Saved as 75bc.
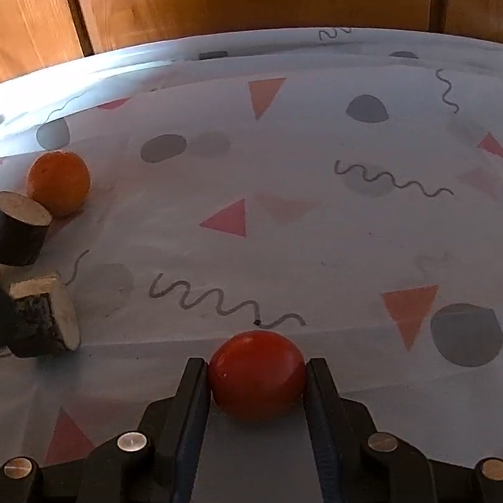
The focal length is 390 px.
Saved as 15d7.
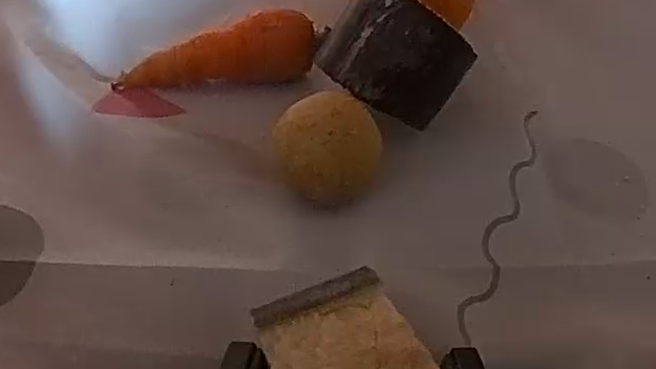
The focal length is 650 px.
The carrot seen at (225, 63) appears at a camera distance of 175 mm.
